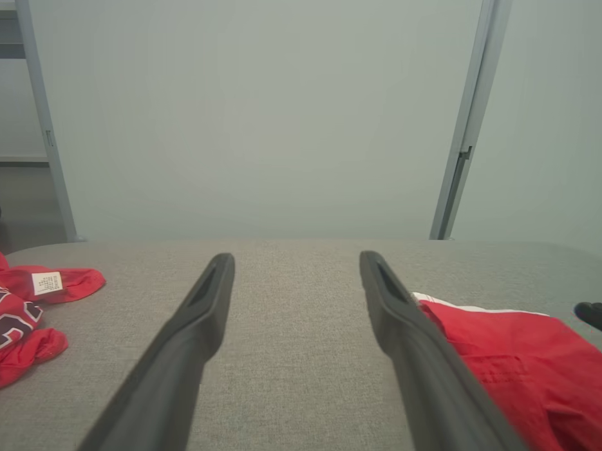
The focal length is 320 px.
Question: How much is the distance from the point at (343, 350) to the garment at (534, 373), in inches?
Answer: 5.8 inches.

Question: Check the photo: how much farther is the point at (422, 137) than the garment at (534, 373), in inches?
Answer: 23.2 inches.

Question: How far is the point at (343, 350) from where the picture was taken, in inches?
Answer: 11.5 inches.

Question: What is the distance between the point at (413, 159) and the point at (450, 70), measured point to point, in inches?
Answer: 8.5 inches.

